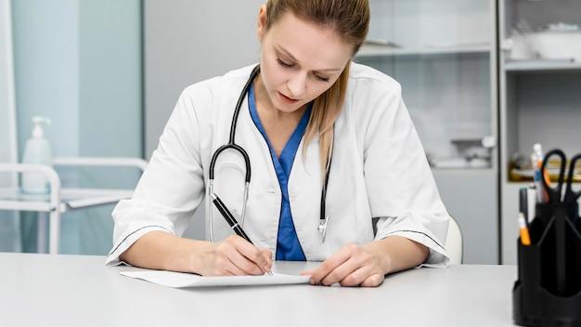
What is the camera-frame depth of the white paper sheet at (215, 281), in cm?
106.1
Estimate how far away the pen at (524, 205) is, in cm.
82.9
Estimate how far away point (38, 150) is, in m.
2.229
